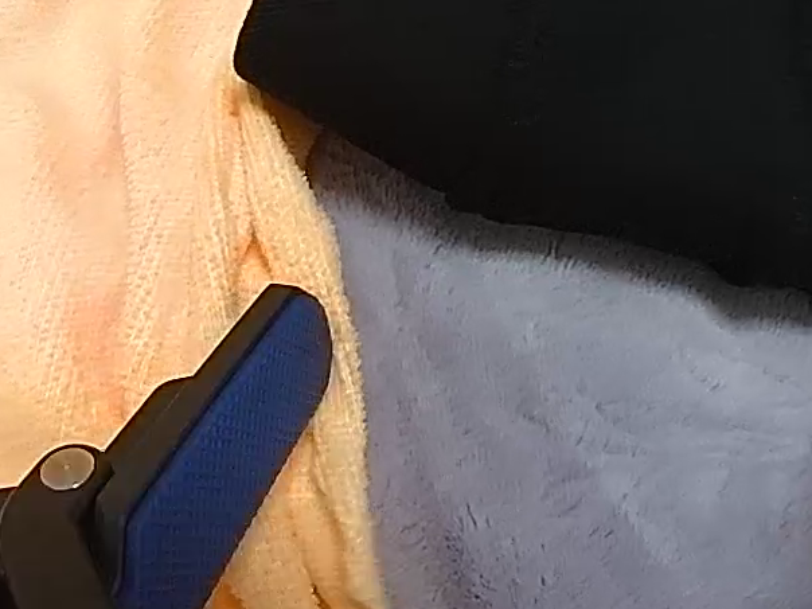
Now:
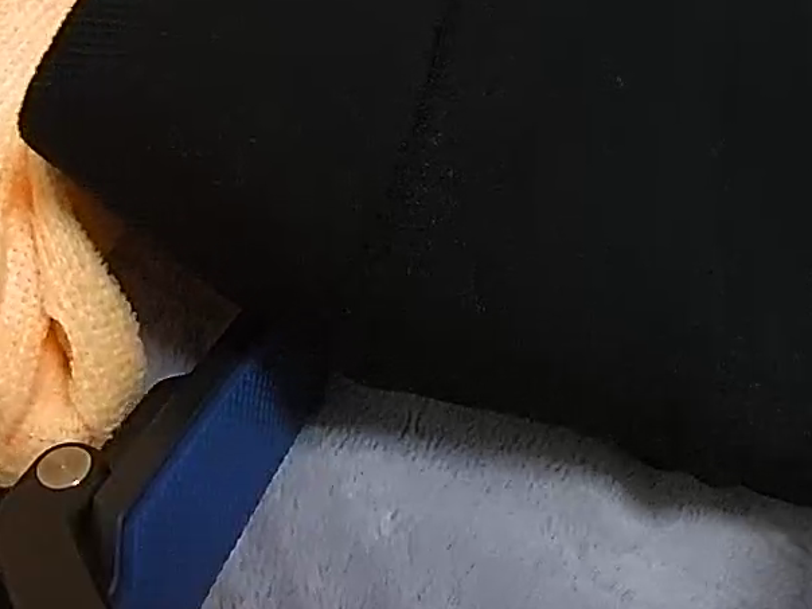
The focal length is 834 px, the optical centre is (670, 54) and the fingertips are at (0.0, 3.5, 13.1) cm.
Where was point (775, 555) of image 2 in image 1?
out of view
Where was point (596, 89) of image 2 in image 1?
out of view
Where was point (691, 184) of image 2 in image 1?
[742, 54]
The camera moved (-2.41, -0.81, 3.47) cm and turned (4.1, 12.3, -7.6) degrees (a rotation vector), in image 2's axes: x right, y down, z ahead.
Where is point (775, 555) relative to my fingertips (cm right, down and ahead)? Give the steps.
Same point in image 1: out of view, so can't triangulate
Depth by eye ≈ 11.5 cm
Right of the camera ≈ 1.7 cm
Down from the camera ≈ 8.0 cm
From the fingertips = (right, down, depth) - fingertips = (1.7, 8.0, 11.5) - (0.0, 3.5, 13.1) = (1.7, 4.5, -1.6) cm
Would the fingertips close on that exact spot? no
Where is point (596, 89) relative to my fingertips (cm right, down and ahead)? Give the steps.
Same point in image 1: out of view, so can't triangulate
Depth by eye ≈ 12.1 cm
Right of the camera = (x - centre x) · depth / focal length = (596 - 670) · 12.1 / 834 = -1.1 cm
Down from the camera = (y - centre y) · depth / focal length = (89 - 54) · 12.1 / 834 = 0.5 cm
From the fingertips = (right, down, depth) - fingertips = (-1.1, 0.5, 12.1) - (0.0, 3.5, 13.1) = (-1.1, -3.0, -1.0) cm
Would the fingertips close on that exact spot? no
